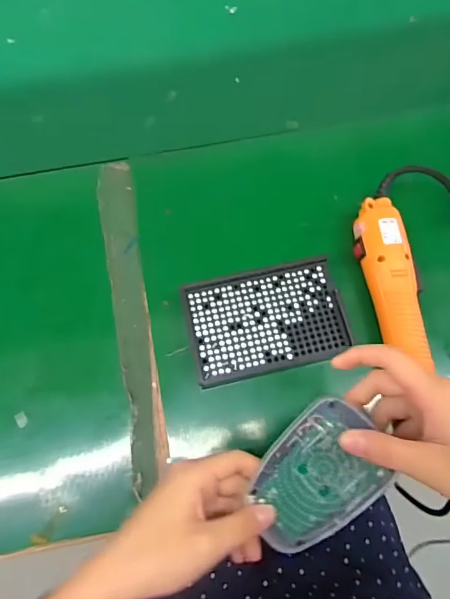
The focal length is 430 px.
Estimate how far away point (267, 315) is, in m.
0.376
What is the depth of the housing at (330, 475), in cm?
27.9
